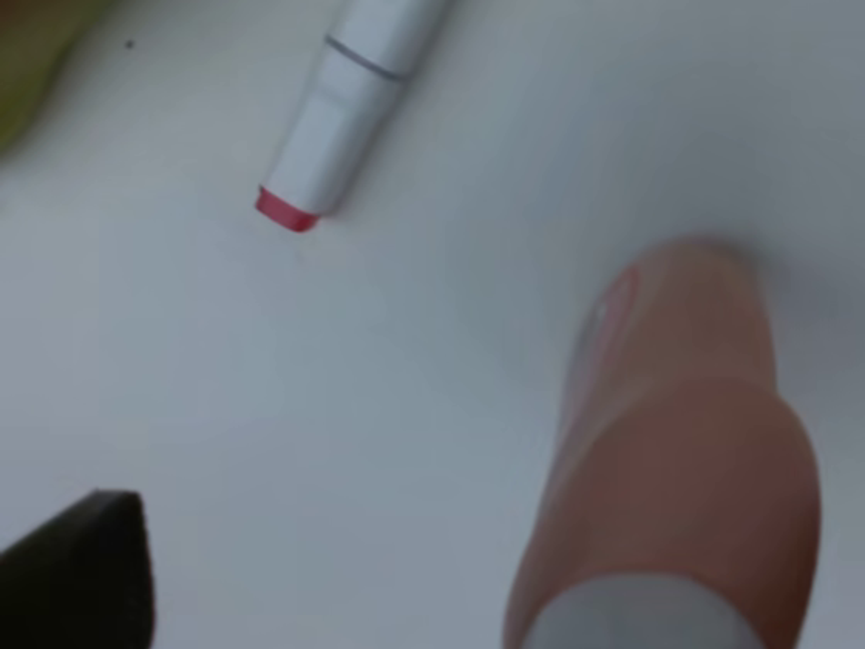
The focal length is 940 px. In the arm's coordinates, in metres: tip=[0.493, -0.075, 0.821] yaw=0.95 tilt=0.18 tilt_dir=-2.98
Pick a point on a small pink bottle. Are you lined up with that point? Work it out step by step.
Small pink bottle: pixel (680, 464)
Where the gripper would land: (518, 531)
Gap right in the picture ≈ 0.019 m
Gap up in the picture ≈ 0.013 m
Picture right, in the arm's axes = (cos(yaw), sin(yaw)) = (cos(0.95), sin(0.95)) = (0.582, 0.813)
Picture up, in the arm's axes = (-sin(yaw), cos(yaw)) = (-0.813, 0.582)
Move = gap right × picture right + gap up × picture up = 0.019 × (0.582, 0.813) + 0.013 × (-0.813, 0.582) = (0.000, 0.023) m
Goal = tip + move = (0.493, -0.075) + (0.000, 0.023) = (0.493, -0.052) m
Distance to move = √(0.000² + 0.023²) = 0.023 m
Lined up (within 0.02 m)? 0.023 ≥ 0.02, so no
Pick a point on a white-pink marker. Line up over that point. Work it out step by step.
White-pink marker: pixel (379, 62)
Where the gripper would land: (518, 531)
Gap right in the picture ≈ -0.033 m
Gap up in the picture ≈ 0.056 m
Picture right, in the arm's axes = (cos(yaw), sin(yaw)) = (cos(0.95), sin(0.95)) = (0.582, 0.813)
Picture up, in the arm's axes = (-sin(yaw), cos(yaw)) = (-0.813, 0.582)
Move = gap right × picture right + gap up × picture up = -0.033 × (0.582, 0.813) + 0.056 × (-0.813, 0.582) = (-0.065, 0.006) m
Goal = tip + move = (0.493, -0.075) + (-0.065, 0.006) = (0.428, -0.069) m
Distance to move = √((-0.065)² + 0.006²) = 0.065 m
Lined up to begin with (within 0.02 m)? 0.065 ≥ 0.02, so no
